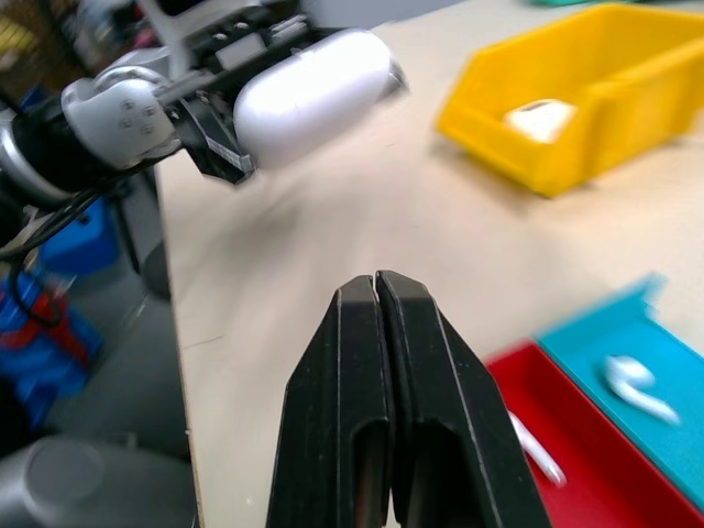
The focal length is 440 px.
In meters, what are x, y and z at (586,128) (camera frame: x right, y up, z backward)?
(0.164, 0.094, -0.301)

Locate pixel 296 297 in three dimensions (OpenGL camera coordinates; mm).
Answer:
(-38, -24, -311)

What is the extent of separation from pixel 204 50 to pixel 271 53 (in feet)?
0.10

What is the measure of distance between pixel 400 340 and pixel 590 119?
297 millimetres

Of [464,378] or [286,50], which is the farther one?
[286,50]

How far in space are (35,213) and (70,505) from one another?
0.702 ft

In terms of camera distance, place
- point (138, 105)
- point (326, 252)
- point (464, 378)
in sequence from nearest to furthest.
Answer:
point (464, 378), point (138, 105), point (326, 252)

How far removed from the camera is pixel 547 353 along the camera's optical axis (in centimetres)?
20.6

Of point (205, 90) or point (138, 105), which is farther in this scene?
point (138, 105)

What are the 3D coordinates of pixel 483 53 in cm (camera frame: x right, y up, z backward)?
(11.1, 17.6, -36.2)

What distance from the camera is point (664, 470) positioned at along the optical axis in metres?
0.18

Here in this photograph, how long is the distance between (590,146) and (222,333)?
0.29 m

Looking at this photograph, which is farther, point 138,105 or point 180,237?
point 180,237

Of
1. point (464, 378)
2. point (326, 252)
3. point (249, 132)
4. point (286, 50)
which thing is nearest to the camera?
point (464, 378)

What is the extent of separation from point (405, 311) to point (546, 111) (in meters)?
0.38

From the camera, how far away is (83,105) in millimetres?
254

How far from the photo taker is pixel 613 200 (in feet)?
1.05

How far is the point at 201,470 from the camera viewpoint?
0.745 ft

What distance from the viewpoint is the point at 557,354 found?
221 millimetres

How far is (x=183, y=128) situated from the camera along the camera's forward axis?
7.41 inches

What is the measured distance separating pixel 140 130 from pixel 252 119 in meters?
0.15

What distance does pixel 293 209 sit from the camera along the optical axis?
1.308 ft

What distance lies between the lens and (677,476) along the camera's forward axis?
0.568 feet
